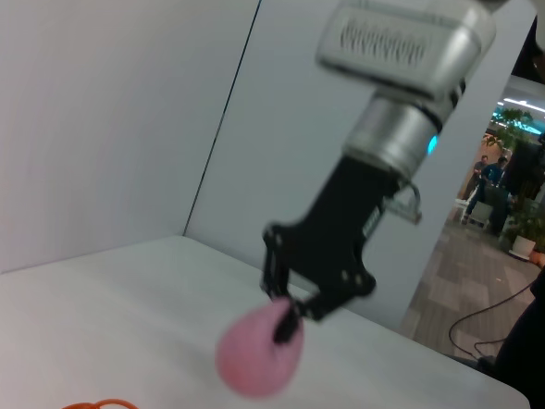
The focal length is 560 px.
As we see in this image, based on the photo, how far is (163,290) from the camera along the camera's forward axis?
2.260ft

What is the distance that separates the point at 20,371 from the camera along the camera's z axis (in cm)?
44.2

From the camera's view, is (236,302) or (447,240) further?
(447,240)

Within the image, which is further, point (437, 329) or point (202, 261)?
point (437, 329)

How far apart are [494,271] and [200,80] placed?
4378mm

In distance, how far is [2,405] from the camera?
0.398m

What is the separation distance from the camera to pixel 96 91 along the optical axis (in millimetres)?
609

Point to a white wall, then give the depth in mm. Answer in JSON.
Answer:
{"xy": [98, 108], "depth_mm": 624}

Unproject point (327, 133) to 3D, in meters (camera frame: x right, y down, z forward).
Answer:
(0.084, -0.109, 0.867)

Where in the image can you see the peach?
(255,353)

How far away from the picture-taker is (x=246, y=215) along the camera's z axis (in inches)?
36.19

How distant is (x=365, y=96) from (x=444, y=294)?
9.312 ft

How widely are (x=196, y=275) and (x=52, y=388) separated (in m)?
0.352

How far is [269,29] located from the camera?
0.879 meters

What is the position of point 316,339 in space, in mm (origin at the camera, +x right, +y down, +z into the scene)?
(56, 169, 707)

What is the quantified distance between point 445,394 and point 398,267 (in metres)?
0.226

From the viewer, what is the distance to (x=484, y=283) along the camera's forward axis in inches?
160.60

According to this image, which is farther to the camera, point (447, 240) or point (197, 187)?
point (447, 240)

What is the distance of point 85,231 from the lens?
2.267ft
